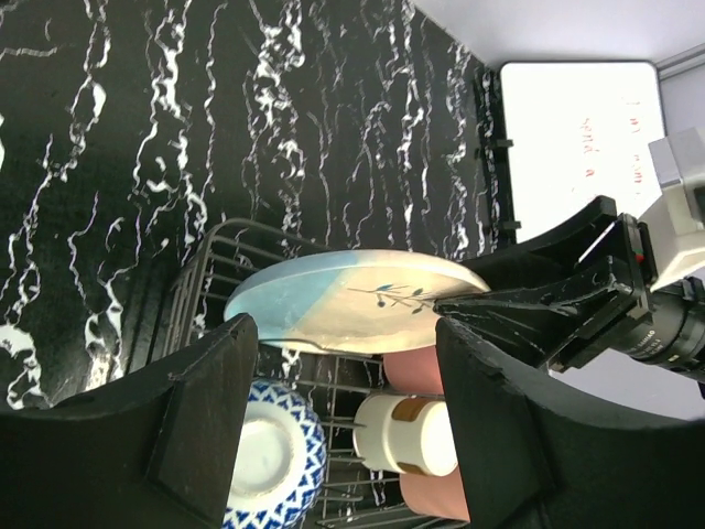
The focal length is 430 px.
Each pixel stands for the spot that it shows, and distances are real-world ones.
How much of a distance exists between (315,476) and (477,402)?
0.767 ft

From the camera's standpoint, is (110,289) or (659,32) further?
(659,32)

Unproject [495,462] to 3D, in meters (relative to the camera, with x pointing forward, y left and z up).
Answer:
(0.092, -0.030, -0.042)

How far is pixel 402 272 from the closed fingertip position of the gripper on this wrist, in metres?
0.123

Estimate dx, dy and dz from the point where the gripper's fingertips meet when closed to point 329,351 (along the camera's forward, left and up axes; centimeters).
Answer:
(26.6, 2.1, -6.0)

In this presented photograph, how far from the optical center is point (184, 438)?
84 mm

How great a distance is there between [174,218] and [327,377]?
21.7 centimetres

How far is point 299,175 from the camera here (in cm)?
45.8

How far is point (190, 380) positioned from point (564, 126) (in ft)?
2.716

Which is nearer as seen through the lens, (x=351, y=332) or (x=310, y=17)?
(x=351, y=332)

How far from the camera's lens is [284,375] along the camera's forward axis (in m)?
0.413

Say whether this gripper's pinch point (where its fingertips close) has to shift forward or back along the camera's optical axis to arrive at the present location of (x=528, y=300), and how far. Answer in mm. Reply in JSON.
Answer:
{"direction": "forward", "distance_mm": 114}

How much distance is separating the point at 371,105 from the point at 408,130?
0.072 meters

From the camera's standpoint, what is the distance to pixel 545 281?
11.88 inches

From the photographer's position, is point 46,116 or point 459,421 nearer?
point 459,421

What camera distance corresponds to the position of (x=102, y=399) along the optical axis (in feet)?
0.244

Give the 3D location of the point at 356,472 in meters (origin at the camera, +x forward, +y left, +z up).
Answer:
(0.454, -0.002, -0.216)

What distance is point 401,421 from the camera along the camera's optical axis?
1.296 ft

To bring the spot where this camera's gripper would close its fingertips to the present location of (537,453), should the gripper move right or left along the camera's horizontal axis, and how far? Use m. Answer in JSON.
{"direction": "right", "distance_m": 0.033}

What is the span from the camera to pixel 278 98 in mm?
455

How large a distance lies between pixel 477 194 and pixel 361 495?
18.89 inches

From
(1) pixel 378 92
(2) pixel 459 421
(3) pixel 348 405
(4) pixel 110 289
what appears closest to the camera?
(2) pixel 459 421

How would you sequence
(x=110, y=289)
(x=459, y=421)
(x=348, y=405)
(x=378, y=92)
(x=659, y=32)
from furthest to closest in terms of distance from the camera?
(x=659, y=32)
(x=378, y=92)
(x=348, y=405)
(x=110, y=289)
(x=459, y=421)

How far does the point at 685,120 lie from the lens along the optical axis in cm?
76.0

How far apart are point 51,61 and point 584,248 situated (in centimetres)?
40.3

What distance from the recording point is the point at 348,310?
0.315 m

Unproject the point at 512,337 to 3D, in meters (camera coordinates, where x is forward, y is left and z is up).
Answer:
(0.291, -0.108, -0.047)
